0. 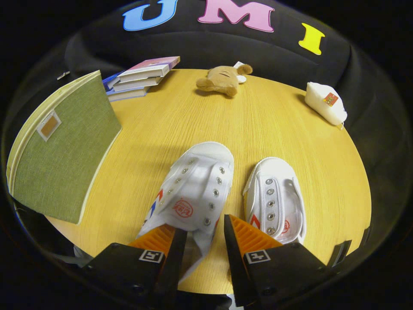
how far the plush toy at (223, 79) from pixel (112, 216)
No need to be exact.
44 centimetres
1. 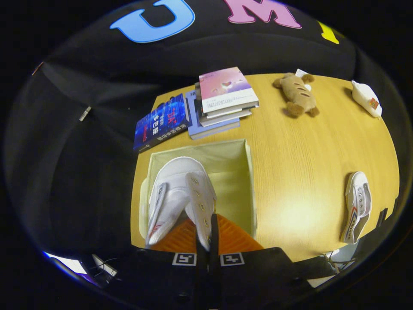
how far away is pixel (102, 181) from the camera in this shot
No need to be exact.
64 centimetres
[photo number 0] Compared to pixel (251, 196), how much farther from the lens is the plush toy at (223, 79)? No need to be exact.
17 centimetres
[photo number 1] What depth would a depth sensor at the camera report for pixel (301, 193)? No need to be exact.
29 centimetres
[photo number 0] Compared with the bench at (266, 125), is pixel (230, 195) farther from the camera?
no
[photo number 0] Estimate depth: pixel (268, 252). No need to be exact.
6 centimetres
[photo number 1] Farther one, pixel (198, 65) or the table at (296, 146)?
pixel (198, 65)
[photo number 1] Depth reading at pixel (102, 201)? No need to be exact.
60 centimetres
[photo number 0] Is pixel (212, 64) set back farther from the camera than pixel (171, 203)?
yes
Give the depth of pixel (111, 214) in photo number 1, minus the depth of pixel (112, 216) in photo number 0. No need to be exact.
44 centimetres
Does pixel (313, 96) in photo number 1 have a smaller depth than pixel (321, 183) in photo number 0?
no
